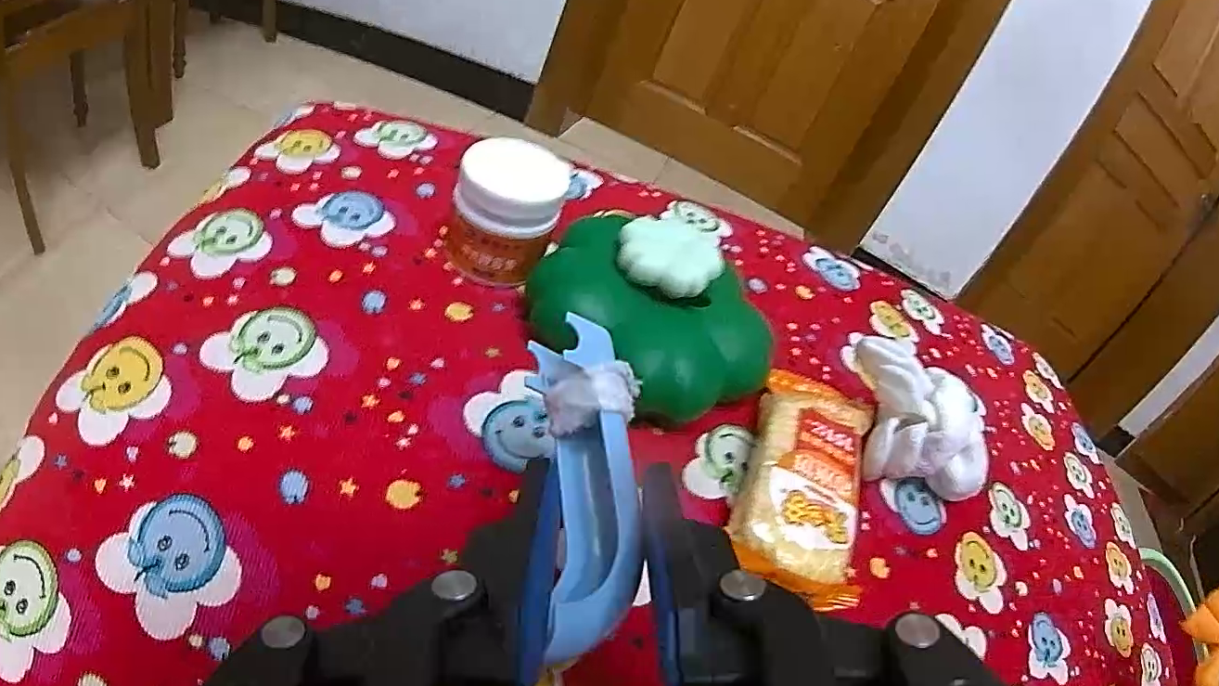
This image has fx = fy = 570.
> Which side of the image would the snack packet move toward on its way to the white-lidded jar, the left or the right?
left
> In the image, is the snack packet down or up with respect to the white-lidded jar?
down
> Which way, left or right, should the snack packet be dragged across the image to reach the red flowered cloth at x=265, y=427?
left
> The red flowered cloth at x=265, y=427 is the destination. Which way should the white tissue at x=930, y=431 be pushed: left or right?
left
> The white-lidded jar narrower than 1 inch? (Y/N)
N.
